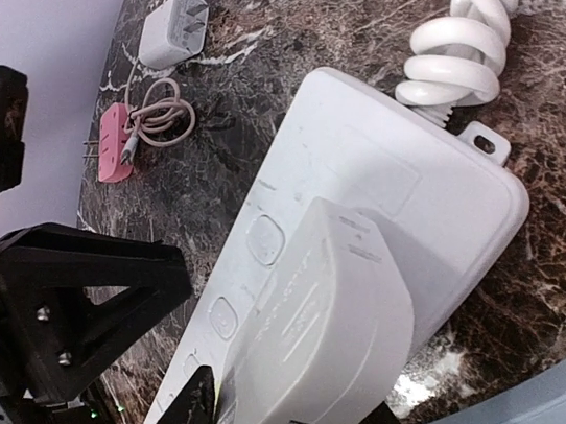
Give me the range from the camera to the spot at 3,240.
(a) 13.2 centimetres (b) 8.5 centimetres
(a) 13.2 centimetres
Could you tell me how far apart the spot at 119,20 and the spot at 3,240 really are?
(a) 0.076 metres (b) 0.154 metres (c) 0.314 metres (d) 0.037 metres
(c) 0.314 metres
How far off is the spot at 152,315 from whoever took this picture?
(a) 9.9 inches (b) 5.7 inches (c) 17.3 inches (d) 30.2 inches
(b) 5.7 inches
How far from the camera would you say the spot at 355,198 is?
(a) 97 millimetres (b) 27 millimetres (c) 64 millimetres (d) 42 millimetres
(a) 97 millimetres
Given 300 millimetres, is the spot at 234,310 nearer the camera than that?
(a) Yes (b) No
(a) Yes
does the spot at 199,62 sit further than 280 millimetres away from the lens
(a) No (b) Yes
(a) No
